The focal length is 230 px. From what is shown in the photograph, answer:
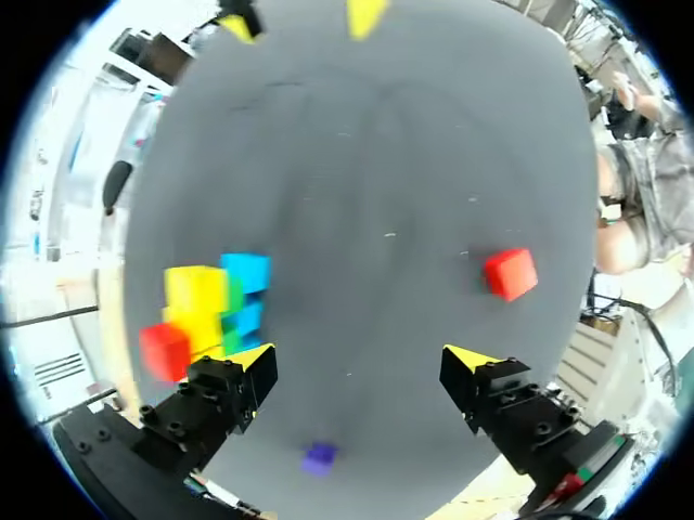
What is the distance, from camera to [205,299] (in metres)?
0.12

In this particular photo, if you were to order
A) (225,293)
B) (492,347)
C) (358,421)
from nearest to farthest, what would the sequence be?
1. (225,293)
2. (492,347)
3. (358,421)

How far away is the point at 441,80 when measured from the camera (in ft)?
0.55

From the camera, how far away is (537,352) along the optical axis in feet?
0.54

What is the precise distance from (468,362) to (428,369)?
0.389 ft

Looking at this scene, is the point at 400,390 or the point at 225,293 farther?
the point at 400,390

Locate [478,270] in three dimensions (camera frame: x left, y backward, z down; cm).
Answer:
(-10.2, -17.4, 0.5)

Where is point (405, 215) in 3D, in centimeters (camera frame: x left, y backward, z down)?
(-3.9, -18.1, -4.1)

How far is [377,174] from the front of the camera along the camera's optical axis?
0.600ft

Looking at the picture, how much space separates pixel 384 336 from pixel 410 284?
50 millimetres

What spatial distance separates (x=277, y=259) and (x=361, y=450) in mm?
230

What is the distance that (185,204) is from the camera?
8.58 inches

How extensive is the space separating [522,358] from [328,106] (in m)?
0.31

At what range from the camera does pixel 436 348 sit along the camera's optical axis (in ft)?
0.60

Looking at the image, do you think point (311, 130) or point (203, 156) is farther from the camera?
point (203, 156)

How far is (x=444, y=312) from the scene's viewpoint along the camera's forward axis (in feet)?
0.59

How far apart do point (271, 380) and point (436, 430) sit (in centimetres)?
19.1

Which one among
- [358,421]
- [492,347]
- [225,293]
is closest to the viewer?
[225,293]

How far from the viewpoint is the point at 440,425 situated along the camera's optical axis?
182 millimetres

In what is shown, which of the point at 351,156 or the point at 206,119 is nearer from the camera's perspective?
the point at 351,156

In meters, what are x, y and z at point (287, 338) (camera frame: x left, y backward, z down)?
(0.066, -0.203, 0.070)

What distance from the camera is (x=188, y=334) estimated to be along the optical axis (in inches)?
4.53

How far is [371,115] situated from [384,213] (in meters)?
0.10
